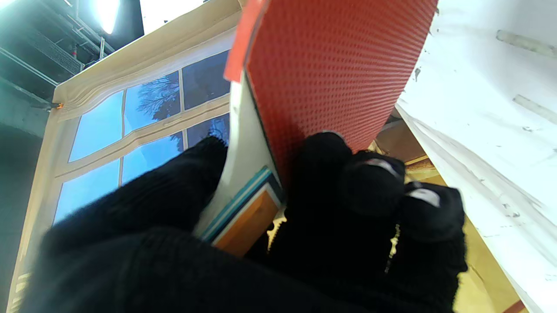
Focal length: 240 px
which is nearer, point 548,231 or point 7,165
Answer in a sentence. It looks like point 548,231 is nearer.
depth of point 63,130 relative to point 515,274, how much more
[centimeters] Tell me briefly. By about 52.4 cm.
Which of these two is further from the camera: point 171,68, point 18,172? Answer in a sentence. Point 18,172, it's more distant.
What is the true 3D distance from point 7,165 to point 515,274, in centimeters? Tell me briefly. Approximately 341.4 cm.
